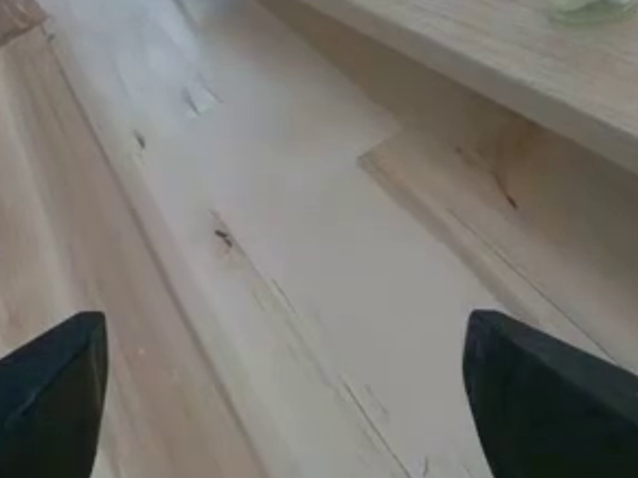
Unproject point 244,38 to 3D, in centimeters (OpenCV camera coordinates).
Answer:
(-3.5, -9.3, 32.5)

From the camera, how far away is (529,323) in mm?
196

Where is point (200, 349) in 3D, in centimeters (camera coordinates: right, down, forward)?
(-3.7, 3.4, 21.9)

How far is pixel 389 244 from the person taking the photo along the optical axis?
0.741 ft

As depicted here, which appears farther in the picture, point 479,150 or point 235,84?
point 235,84

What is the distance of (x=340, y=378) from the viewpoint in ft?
0.657

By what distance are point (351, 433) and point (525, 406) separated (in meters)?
0.103

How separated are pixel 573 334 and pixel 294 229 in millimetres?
92

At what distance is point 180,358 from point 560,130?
0.125 m

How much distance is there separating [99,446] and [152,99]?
0.546 feet

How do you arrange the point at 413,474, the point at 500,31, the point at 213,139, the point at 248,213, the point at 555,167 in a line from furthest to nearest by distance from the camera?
the point at 213,139
the point at 248,213
the point at 555,167
the point at 500,31
the point at 413,474

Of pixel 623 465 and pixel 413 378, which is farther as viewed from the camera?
pixel 413 378

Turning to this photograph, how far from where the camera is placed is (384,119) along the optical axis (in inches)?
10.34

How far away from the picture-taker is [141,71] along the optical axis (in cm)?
33.4

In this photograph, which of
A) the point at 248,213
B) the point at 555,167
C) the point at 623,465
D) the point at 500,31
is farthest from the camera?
the point at 248,213

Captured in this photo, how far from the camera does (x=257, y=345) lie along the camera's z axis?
215mm

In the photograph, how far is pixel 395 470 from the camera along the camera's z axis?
0.180 meters

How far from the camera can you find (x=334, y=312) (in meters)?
0.215

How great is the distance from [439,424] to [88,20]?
0.306 metres

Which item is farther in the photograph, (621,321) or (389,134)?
(389,134)

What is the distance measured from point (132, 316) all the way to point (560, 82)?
14.7 cm

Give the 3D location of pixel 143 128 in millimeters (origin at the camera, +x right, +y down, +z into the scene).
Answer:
(-77, -48, 304)

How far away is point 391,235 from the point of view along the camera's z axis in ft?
0.746
